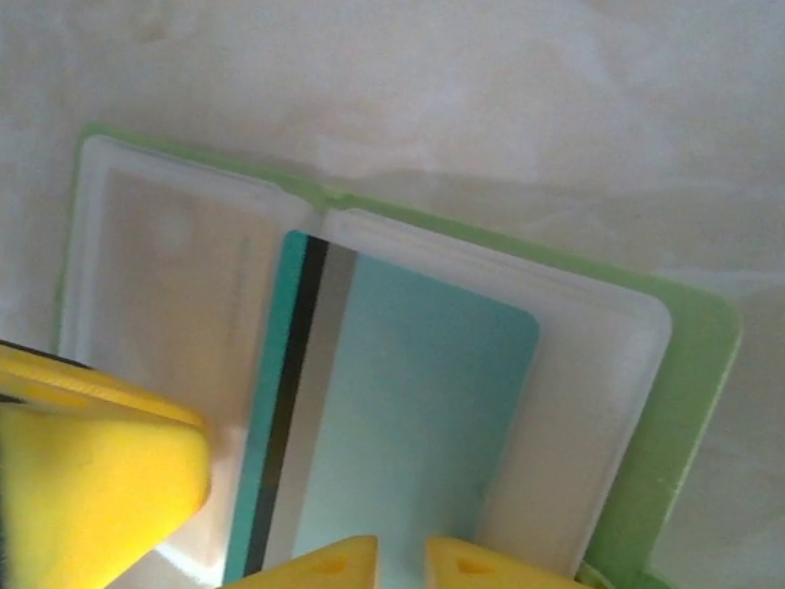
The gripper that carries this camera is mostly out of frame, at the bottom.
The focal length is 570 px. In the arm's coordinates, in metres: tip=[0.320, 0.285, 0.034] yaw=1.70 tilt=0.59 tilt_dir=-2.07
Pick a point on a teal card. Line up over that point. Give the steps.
Teal card: at (414, 404)
Going straight down, the gripper lands at: (423, 547)
Gap right in the picture ≈ -0.004 m
Gap up in the picture ≈ 0.025 m
Picture right, in the arm's axes = (cos(yaw), sin(yaw)) = (cos(1.70), sin(1.70)) = (-0.129, 0.992)
Picture up, in the arm's axes = (-sin(yaw), cos(yaw)) = (-0.992, -0.129)
Move = gap right × picture right + gap up × picture up = -0.004 × (-0.129, 0.992) + 0.025 × (-0.992, -0.129) = (-0.024, -0.007) m
Goal = tip + move = (0.320, 0.285) + (-0.024, -0.007) = (0.296, 0.278) m
Distance to move = √((-0.024)² + (-0.007)²) = 0.025 m
Lined up to begin with (within 0.02 m)? 0.025 ≥ 0.02, so no
